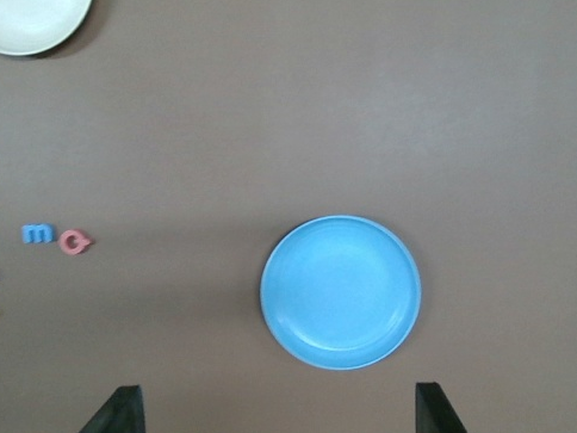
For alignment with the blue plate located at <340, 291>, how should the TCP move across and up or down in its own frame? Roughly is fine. 5 cm right, then 8 cm down
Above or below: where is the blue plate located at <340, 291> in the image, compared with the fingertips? above
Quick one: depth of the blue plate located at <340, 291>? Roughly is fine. 59 cm
